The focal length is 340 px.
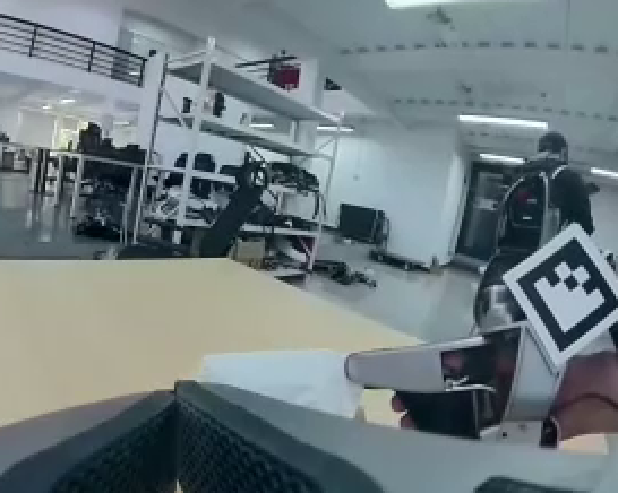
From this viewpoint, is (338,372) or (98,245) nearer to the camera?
(338,372)

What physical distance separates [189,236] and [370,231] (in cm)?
435.5

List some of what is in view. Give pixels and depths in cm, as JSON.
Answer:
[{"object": "tissue", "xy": [279, 381], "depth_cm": 25.6}]

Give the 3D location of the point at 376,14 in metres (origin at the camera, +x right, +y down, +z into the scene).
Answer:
(0.792, -2.167, 3.067)

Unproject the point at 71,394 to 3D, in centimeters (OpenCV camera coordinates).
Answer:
(-23.9, 16.9, 28.9)

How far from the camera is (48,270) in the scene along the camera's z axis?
0.553m

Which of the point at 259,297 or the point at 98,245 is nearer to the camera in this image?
the point at 259,297

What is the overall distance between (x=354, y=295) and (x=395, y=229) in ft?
8.929

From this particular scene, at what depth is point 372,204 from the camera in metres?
6.378

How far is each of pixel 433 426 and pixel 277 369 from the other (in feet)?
0.416

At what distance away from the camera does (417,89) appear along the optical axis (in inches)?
198.61

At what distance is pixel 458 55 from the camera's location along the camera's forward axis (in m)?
3.643

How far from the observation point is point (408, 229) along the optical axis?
6.391 meters

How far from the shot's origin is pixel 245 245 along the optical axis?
2.833m

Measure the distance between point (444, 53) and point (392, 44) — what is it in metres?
0.583

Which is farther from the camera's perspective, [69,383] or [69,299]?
[69,299]

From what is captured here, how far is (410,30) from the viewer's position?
329.3 centimetres

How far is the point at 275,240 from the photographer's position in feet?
11.732
